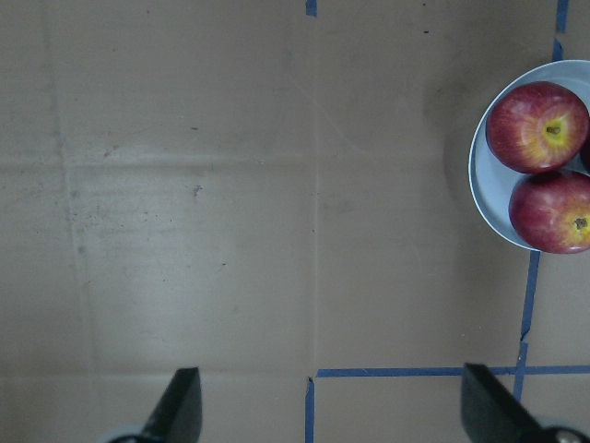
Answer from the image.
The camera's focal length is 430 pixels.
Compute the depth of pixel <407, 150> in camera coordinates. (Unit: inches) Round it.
Approximately 17 inches.

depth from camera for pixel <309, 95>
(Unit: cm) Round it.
It's 41 centimetres away.

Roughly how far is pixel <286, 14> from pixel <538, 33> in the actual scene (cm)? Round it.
I get 24 centimetres.

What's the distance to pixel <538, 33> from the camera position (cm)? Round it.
Its depth is about 40 centimetres.

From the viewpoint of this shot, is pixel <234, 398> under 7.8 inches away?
Nope

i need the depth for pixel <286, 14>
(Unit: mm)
The camera is 398 millimetres from pixel <286, 14>.

